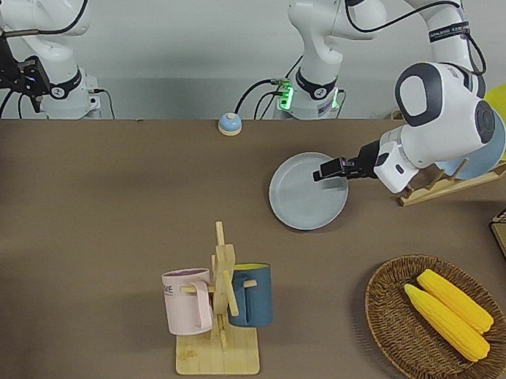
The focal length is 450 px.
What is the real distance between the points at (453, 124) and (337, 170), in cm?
22.9
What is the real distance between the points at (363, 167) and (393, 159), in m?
0.082
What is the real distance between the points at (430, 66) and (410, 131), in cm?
11.4
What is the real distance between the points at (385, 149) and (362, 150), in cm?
6.6
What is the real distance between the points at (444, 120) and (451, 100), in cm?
3.4
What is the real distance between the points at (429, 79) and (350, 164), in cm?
22.1
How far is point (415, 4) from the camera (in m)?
0.832
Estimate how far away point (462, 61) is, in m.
0.833
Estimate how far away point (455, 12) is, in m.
0.819
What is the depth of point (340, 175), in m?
0.948
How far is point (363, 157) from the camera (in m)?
0.900
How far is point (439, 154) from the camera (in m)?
0.780
